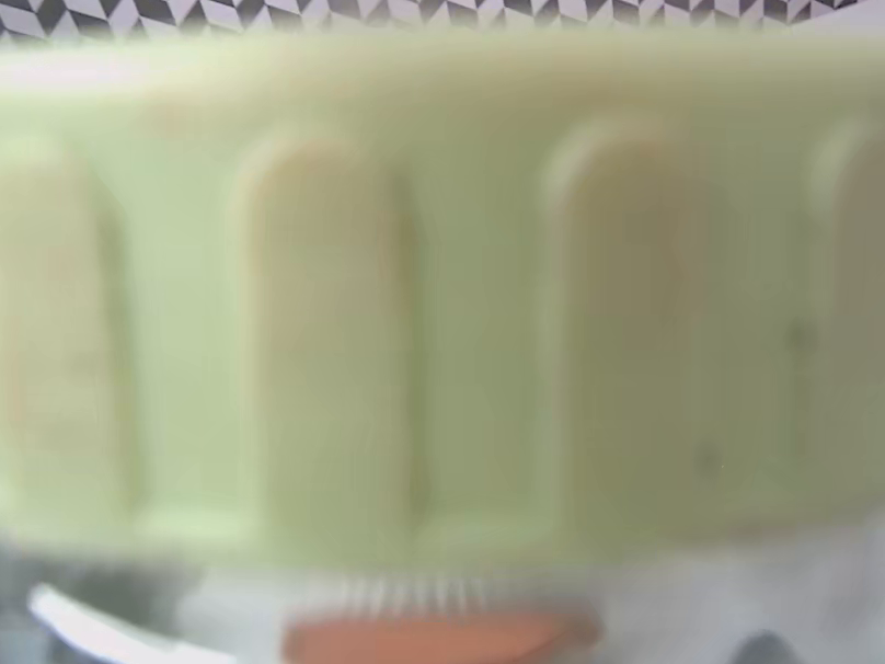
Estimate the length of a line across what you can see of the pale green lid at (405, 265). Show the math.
True size ~ 2.6 cm
Edges: (401, 35), (412, 567)
Size in the image = sqrt((412 - 401)**2 + (567 - 35)**2) = 532 px
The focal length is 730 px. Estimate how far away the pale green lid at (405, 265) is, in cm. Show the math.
Depth = focal length * true size / size in the image = 730 * 2.6 / 532 = 3.6 cm
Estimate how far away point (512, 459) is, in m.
0.039
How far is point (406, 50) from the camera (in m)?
0.036
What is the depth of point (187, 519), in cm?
4.0
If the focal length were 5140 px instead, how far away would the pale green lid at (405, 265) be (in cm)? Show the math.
Depth = focal length * true size / size in the image = 5140 * 2.6 / 532 = 25.1 cm
